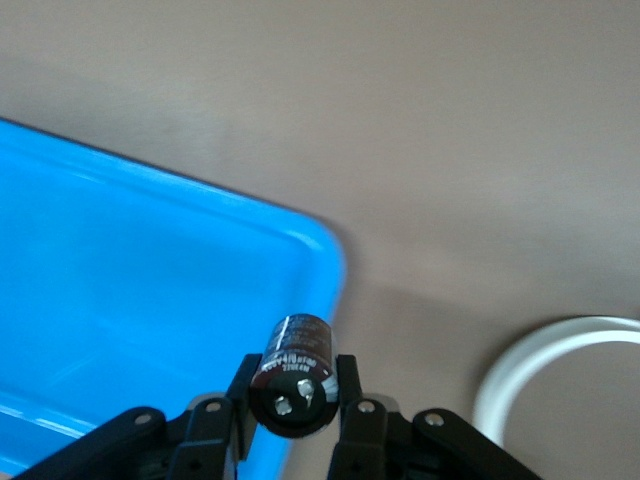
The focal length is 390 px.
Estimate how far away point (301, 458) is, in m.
0.310
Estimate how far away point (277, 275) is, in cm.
28.3
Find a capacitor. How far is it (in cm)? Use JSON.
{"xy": [294, 384], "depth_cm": 13.2}
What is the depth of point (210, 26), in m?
0.258
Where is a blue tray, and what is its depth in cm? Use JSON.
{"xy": [145, 275], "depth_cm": 29.3}
